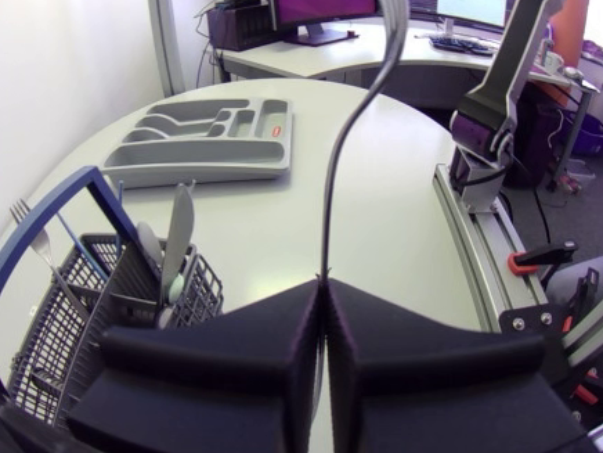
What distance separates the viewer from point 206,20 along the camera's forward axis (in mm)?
1262

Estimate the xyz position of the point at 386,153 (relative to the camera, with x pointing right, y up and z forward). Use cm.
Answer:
(15.9, 13.6, 56.0)

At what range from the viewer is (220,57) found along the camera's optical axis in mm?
1238

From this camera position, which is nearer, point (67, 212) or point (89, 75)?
point (67, 212)

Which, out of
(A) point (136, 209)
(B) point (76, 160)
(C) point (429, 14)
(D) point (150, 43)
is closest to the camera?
(A) point (136, 209)

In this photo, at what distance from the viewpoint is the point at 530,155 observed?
1359 millimetres

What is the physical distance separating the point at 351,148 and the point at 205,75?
1.24 m

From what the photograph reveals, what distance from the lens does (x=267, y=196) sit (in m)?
0.49

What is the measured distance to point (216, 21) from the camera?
3.752ft

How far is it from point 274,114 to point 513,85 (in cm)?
52.2

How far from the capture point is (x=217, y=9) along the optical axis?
110.3cm

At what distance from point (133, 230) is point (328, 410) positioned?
9.67 inches

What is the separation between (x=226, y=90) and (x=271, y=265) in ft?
2.18

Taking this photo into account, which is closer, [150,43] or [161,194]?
[161,194]

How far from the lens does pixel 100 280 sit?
29.9 centimetres

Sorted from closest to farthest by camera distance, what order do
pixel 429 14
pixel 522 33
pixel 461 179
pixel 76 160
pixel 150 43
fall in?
pixel 522 33 < pixel 461 179 < pixel 76 160 < pixel 150 43 < pixel 429 14

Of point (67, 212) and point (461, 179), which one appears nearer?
point (461, 179)

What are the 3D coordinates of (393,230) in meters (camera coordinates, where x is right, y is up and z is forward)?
(0.127, -0.007, 0.422)

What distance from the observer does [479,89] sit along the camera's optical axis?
13.14 inches

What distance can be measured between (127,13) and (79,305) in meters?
1.09

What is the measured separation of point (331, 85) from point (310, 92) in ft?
0.27

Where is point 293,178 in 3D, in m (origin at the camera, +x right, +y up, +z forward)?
(-0.013, 0.080, 0.519)

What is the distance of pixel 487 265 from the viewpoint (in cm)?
32.1
